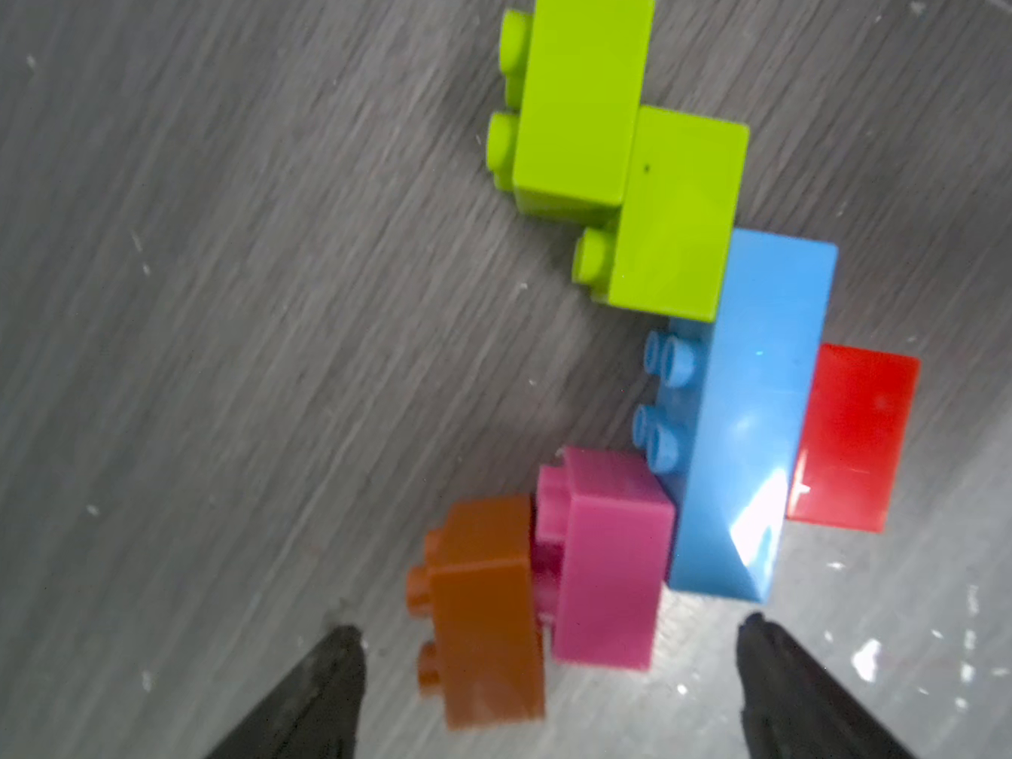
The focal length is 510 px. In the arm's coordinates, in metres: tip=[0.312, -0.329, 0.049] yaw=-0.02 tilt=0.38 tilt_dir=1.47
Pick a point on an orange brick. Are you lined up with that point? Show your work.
Orange brick: at (485, 614)
Spot straight below the gripper: (542, 658)
Gap right in the image ≈ -0.010 m
Gap up in the image ≈ 0.011 m
Image right, in the arm's axes = (cos(yaw), sin(yaw)) = (cos(-0.02), sin(-0.02)) = (1.000, -0.020)
Image up, in the arm's axes = (-sin(yaw), cos(yaw)) = (0.020, 1.000)
Move = gap right * image right + gap up * image up = -0.010 * (1.000, -0.020) + 0.011 * (0.020, 1.000) = (-0.010, 0.011) m
Goal = tip + move = (0.312, -0.329) + (-0.010, 0.011) = (0.302, -0.318) m
Distance to move = sqrt((-0.010)^2 + 0.011^2) = 0.015 m
Lined up (within 0.02 m)? 0.015 < 0.02, so yes
